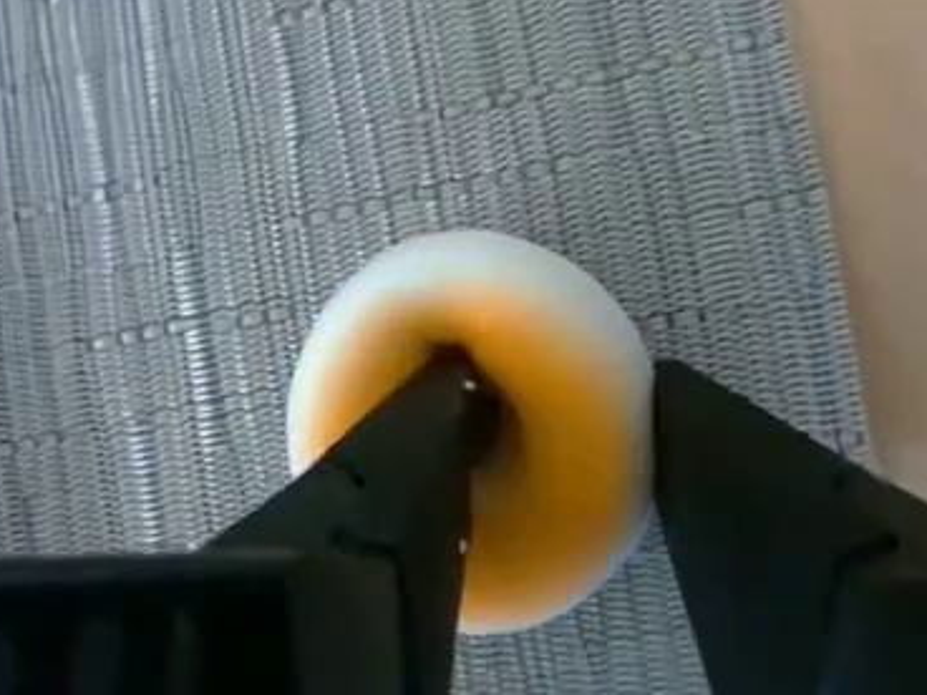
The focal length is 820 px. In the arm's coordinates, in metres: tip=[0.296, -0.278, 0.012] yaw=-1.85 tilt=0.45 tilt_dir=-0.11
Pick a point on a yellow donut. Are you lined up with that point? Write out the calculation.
Yellow donut: pixel (472, 290)
Where the gripper would land: (568, 392)
Offset right in the image ≈ -0.011 m
Offset up in the image ≈ 0.013 m
Image right, in the arm's axes = (cos(yaw), sin(yaw)) = (cos(-1.85), sin(-1.85)) = (-0.276, -0.961)
Image up, in the arm's axes = (-sin(yaw), cos(yaw)) = (0.961, -0.276)
Move = offset right × image right + offset up × image up = -0.011 × (-0.276, -0.961) + 0.013 × (0.961, -0.276) = (0.016, 0.007) m
Goal = tip + move = (0.296, -0.278) + (0.016, 0.007) = (0.312, -0.271) m
Distance to move = √(0.016² + 0.007²) = 0.017 m
Lined up (within 0.02 m)? 0.017 < 0.02, so yes
